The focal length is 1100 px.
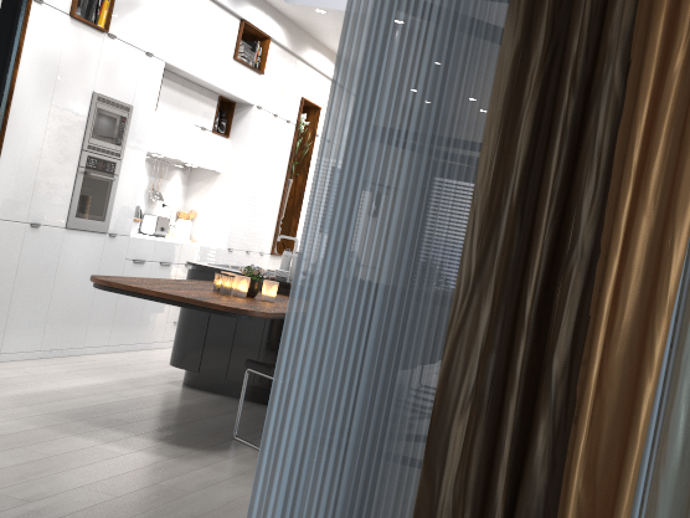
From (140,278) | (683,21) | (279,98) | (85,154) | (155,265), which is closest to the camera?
(683,21)

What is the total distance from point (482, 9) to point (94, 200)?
220 inches

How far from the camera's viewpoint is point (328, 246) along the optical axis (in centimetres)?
340

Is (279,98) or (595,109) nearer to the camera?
(595,109)

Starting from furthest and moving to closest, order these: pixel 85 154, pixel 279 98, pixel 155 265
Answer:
pixel 279 98 > pixel 155 265 > pixel 85 154

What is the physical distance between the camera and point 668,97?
3.06m

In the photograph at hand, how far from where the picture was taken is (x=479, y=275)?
3109 millimetres

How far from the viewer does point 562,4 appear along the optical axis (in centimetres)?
315

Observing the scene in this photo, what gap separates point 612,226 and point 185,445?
11.6 ft

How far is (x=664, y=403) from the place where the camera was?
3.07 metres

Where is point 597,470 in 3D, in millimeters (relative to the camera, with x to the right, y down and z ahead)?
(709, 592, 3075)

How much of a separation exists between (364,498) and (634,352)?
0.92m

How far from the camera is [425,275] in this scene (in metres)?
3.32

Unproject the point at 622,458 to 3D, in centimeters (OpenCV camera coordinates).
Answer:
(77, 55, 303)

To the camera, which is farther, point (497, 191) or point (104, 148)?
point (104, 148)

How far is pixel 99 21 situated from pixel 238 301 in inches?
111

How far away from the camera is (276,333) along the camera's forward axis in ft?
25.2

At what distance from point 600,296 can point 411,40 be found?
0.98 m

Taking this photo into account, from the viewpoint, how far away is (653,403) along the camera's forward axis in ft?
9.90

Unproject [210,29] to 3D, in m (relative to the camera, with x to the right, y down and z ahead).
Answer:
(-1.17, -2.00, 9.61)

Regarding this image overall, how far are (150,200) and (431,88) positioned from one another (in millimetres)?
7301

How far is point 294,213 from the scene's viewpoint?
498 inches

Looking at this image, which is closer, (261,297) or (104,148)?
(261,297)
